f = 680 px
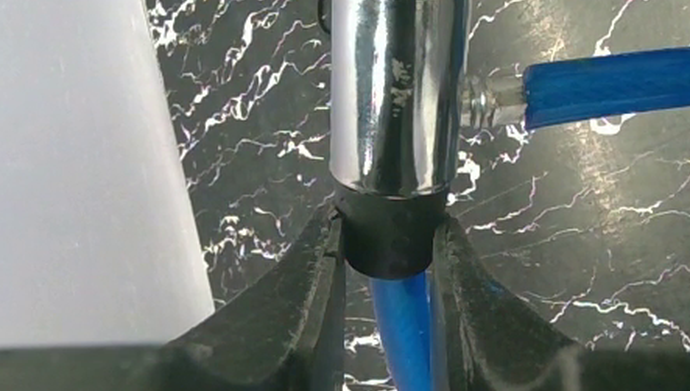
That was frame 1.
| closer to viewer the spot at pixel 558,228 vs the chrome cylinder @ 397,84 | The chrome cylinder @ 397,84 |
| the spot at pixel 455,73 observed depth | 4.5 inches |
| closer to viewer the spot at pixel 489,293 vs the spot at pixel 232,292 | The spot at pixel 489,293 |
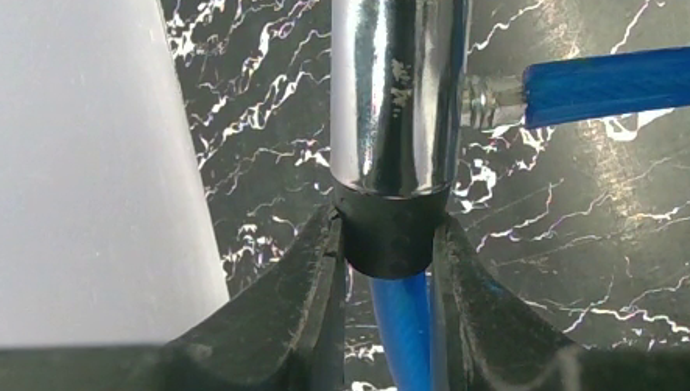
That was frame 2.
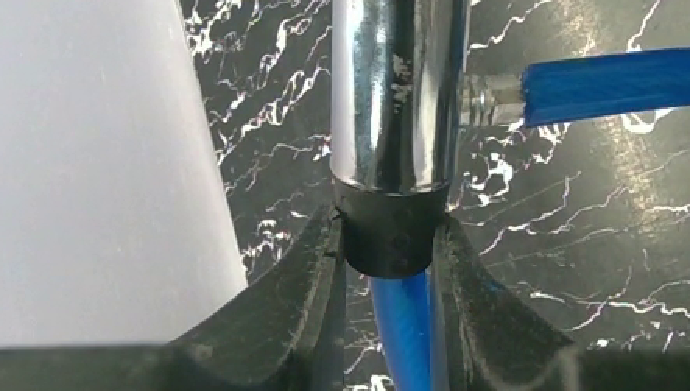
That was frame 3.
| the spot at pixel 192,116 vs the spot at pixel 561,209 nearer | The spot at pixel 561,209 |
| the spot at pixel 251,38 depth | 28.2 inches |
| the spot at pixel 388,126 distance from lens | 4.6 inches |
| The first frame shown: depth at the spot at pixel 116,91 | 31.0 inches |
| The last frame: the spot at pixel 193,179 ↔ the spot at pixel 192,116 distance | 3.1 inches |
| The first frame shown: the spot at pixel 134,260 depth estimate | 29.5 inches |
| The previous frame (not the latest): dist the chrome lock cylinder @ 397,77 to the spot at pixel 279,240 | 23.0 inches |
